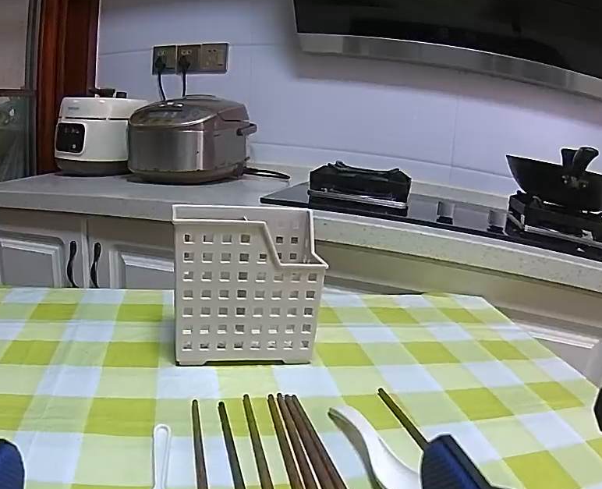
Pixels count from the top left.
Query: What distance separates pixel (138,97) from the camera?
(A) 5547 millimeters
(B) 1470 millimeters
(C) 2855 millimeters
Result: B
Query: Of pixel (255,214) and pixel (8,210), which lies nearer to the camera?
(A) pixel (255,214)
(B) pixel (8,210)
Result: A
Query: What's the distance to pixel (584,193) from the camera position?
(A) 393 millimeters
(B) 861 millimeters
(C) 1884 millimeters
Result: B
Query: Identify the one closer to the camera: pixel (524,105) or pixel (532,399).
(A) pixel (524,105)
(B) pixel (532,399)
Result: B
Query: What's the camera's distance to pixel (287,222)?
(A) 1261 millimeters
(B) 521 millimeters
(C) 811 millimeters
Result: B
